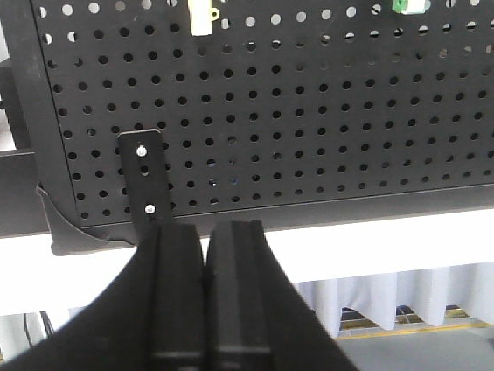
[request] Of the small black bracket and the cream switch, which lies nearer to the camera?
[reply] The cream switch.
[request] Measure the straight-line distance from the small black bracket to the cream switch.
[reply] 127 mm.
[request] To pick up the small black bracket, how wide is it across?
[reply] 30 mm.
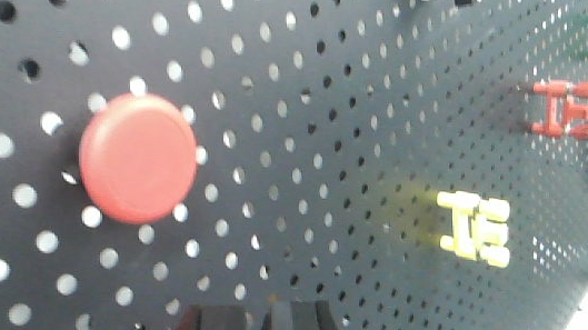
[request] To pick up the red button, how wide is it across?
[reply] 40 mm.
